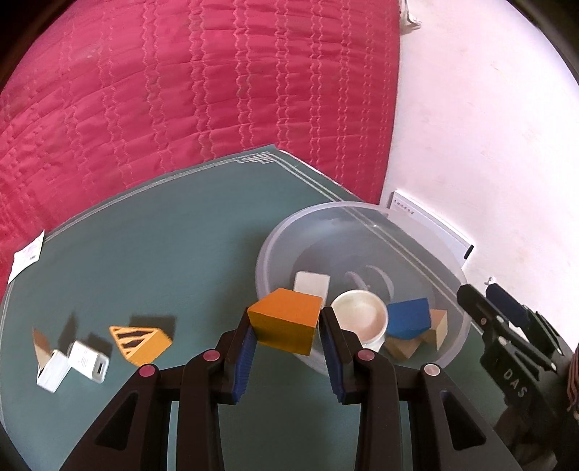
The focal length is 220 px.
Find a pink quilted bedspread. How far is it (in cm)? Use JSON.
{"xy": [137, 95], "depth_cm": 28.4}
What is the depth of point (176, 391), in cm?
6.3
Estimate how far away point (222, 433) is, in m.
0.122
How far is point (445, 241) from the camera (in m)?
0.688
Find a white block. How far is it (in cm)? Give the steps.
Pixel: (308, 283)
Edges: (294, 284), (328, 291)
Size in pixels = √((328 - 294)² + (291 - 284)²) = 35 px
Actual size ≈ 3.1 cm
Distance from the camera = focal length × actual size / size in pixels = 220 × 3.1 / 35 = 19.5 cm
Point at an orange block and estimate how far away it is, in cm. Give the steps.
Pixel: (284, 319)
Edges: (248, 309), (315, 327)
Size in pixels = √((315 - 248)² + (327 - 309)²) = 69 px
Actual size ≈ 3.1 cm
Distance from the camera = focal length × actual size / size in pixels = 220 × 3.1 / 69 = 9.9 cm
